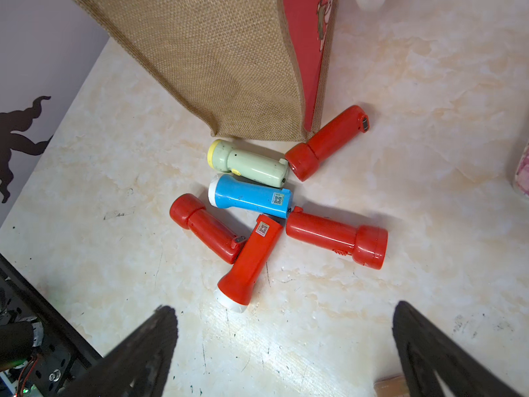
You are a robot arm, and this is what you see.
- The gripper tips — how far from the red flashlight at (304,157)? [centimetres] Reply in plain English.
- Distance from the claw tips to the red flashlight at (304,157) is estimated at 22.3 centimetres.
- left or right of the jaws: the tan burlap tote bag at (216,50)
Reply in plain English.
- From the hand's current position, the tan burlap tote bag at (216,50) is to the left.
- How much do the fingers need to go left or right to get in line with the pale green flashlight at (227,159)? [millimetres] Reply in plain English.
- The arm's lateral step to align the jaws with the pale green flashlight at (227,159) is 87 millimetres to the left.
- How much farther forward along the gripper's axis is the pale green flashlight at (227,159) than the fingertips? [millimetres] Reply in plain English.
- The gripper's remaining advance to be level with the pale green flashlight at (227,159) is 253 millimetres.
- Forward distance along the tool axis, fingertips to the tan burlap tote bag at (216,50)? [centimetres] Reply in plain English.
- The approach-axis offset between the TCP and the tan burlap tote bag at (216,50) is 18.5 centimetres.
